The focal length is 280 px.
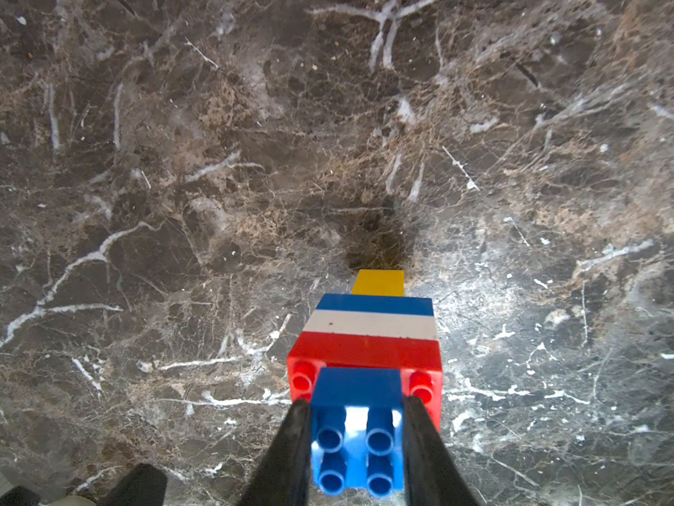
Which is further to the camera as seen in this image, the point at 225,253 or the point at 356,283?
the point at 225,253

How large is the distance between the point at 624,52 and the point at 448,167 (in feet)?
0.333

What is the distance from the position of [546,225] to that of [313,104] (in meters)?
0.163

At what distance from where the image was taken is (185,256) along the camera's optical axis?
0.233 meters

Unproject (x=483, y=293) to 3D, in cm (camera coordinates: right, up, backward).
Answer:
(10.3, -2.6, -19.0)

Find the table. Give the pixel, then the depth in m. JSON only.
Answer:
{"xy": [129, 175], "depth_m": 0.222}

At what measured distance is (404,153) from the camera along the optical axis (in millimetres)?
176

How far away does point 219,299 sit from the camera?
23.9 cm

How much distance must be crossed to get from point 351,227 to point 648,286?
19.5cm

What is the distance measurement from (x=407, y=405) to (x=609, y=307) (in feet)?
0.598

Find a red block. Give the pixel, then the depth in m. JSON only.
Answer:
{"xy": [370, 345], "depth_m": 0.120}

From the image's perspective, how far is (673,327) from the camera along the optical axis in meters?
0.169

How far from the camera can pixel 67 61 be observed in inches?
8.15

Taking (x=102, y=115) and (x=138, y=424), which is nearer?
(x=102, y=115)

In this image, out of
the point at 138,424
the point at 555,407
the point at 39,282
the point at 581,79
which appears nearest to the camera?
the point at 581,79

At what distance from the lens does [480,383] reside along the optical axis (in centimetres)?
21.1

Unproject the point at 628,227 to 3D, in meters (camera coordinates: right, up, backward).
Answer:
(0.178, 0.014, -0.159)

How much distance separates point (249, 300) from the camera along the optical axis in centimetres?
23.3

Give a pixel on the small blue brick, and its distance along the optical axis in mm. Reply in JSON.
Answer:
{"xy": [354, 387], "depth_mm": 98}

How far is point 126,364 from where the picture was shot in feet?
0.931
